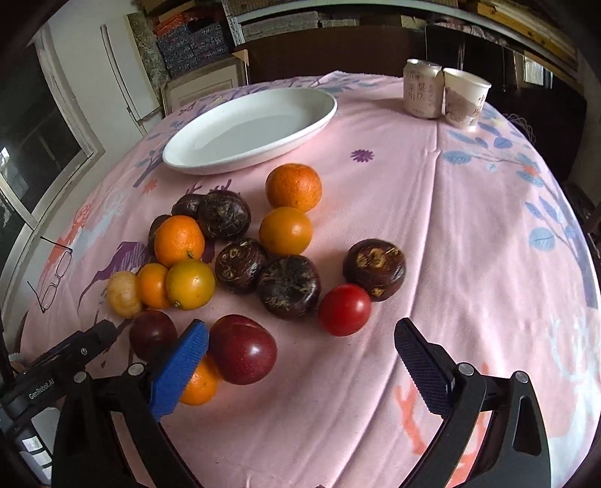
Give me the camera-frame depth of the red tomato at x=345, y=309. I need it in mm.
120 mm, roughly.

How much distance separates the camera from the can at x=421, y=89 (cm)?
23.3 cm from the camera.

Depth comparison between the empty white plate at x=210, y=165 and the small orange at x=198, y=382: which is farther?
The empty white plate is further away.

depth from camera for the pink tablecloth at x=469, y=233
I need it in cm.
Approximately 15.1 cm.

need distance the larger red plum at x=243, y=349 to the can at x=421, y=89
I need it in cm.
Straight line: 36.9 cm.

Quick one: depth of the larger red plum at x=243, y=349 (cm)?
It's 10.6 cm away.

